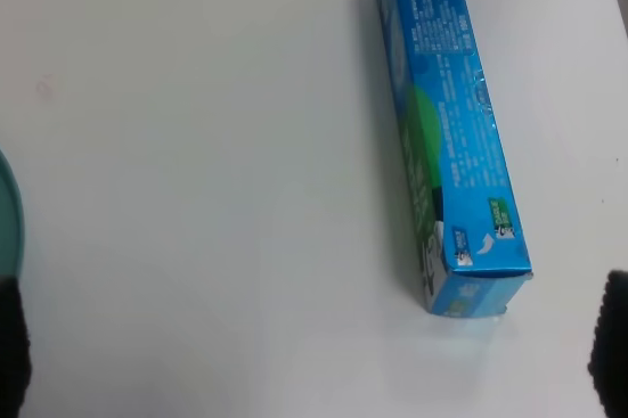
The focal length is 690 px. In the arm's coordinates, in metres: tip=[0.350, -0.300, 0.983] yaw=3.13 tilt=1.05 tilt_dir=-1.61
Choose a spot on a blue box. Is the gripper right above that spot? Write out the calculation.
Blue box: at (447, 119)
Where the gripper would land: below the picture
Gap right in the picture: about 0.090 m
Gap up in the picture: about 0.189 m
Picture right, in the arm's axes = (cos(yaw), sin(yaw)) = (cos(3.13), sin(3.13)) = (-1.000, 0.012)
Picture up, in the arm's axes = (-sin(yaw), cos(yaw)) = (-0.012, -1.000)
Move = gap right * picture right + gap up * picture up = 0.090 * (-1.000, 0.012) + 0.189 * (-0.012, -1.000) = (-0.092, -0.188) m
Goal = tip + move = (0.350, -0.300) + (-0.092, -0.188) = (0.258, -0.488) m
Length of the move = sqrt((-0.092)^2 + (-0.188)^2) = 0.209 m
Lined up (within 0.02 m)? 0.209 >= 0.02, so no
